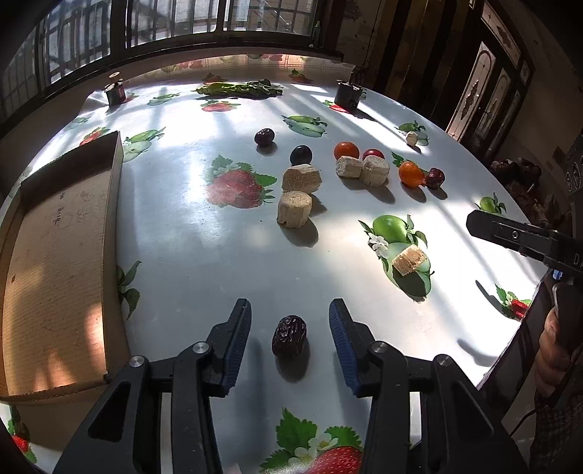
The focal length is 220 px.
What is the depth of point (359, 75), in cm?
115.6
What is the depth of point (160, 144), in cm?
24.5
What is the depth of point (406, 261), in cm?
15.9
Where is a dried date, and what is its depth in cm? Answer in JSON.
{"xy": [289, 336], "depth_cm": 11.6}
